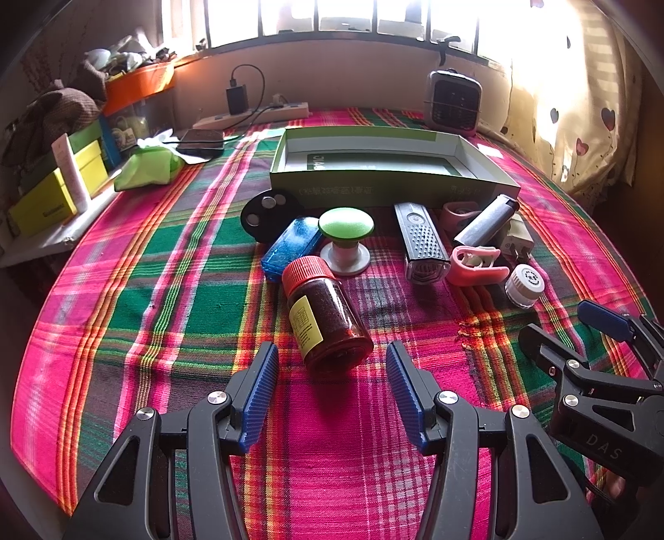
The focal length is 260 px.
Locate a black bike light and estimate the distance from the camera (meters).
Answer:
[421, 243], 0.149 meters

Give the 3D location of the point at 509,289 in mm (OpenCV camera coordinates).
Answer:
(123, 5, 145)

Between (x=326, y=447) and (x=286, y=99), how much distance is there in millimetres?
687

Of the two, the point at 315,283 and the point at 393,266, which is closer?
the point at 315,283

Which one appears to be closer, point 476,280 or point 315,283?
point 315,283

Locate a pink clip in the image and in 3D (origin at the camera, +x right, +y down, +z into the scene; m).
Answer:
(474, 265), at (0.095, -0.011, 0.150)

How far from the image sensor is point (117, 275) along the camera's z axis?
0.166 meters

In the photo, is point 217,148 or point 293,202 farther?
point 217,148

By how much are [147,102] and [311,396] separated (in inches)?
26.33

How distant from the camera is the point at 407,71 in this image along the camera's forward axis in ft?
1.508

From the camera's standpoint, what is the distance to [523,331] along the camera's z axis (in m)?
0.120

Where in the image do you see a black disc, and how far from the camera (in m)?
(266, 209), 0.177 m

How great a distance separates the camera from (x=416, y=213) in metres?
0.172

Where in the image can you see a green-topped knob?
[346, 241]

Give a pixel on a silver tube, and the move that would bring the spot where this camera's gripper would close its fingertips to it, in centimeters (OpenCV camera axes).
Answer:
(486, 222), offset (12.3, -8.3, 4.1)

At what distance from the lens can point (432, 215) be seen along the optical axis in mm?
206

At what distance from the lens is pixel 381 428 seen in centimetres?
10.1

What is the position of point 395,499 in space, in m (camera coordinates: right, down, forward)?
(0.027, 0.093, 0.078)

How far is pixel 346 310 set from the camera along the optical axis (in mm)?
111

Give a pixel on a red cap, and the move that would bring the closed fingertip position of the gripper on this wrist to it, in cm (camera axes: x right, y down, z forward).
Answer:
(306, 271), offset (-1.2, -4.0, -0.4)

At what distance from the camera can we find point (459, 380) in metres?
0.114

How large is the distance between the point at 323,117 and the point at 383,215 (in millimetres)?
385

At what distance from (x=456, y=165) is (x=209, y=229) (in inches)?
12.15
